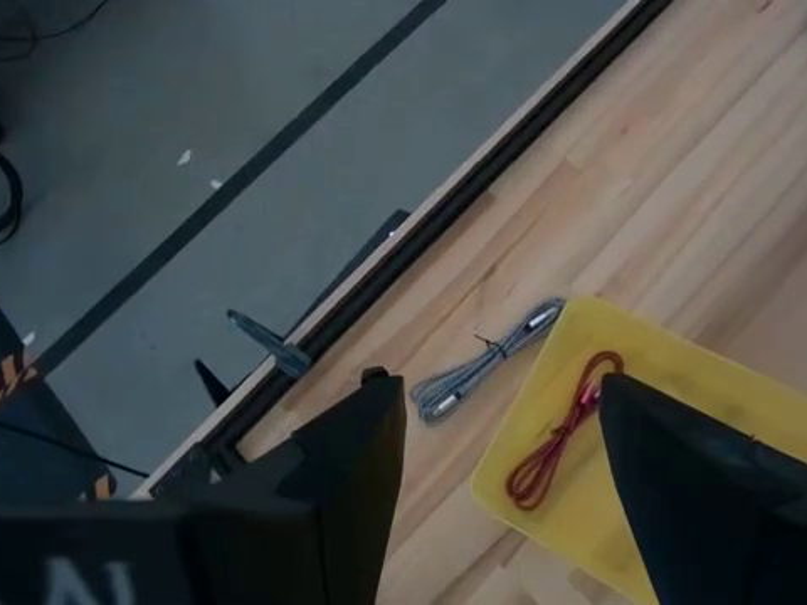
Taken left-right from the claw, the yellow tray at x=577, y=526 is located 8.2 cm right.
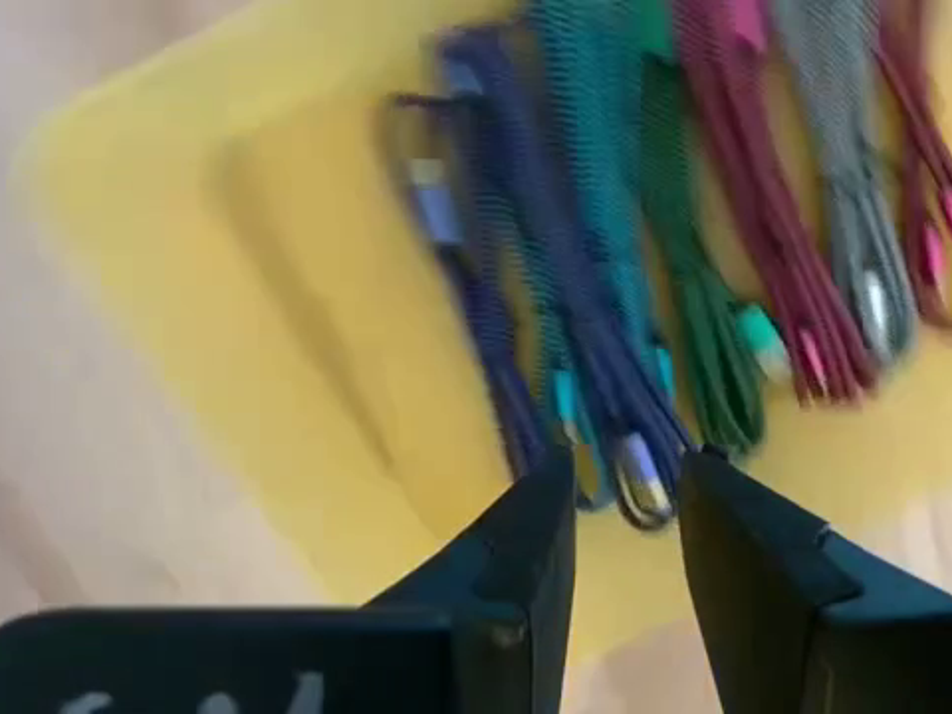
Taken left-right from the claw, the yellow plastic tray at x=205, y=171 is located 12.3 cm left.
